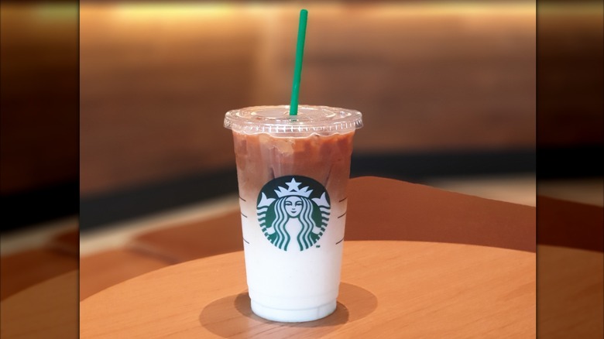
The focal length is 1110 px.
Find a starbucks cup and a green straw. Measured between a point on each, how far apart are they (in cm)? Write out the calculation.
Starbucks cup: pixel (293, 206), depth: about 76.6 cm
Green straw: pixel (298, 63), depth: about 76.8 cm
Offset across the image: about 9.9 cm
Depth offset = 76.8 - 76.6 = 0.2 cm
Total distance = sqrt(offset across the image^2 + depth offset^2) = sqrt(9.9^2 + 0.2^2) = 9.9 cm
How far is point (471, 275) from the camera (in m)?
0.875
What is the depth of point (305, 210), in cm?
76.8
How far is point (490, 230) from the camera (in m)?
0.935
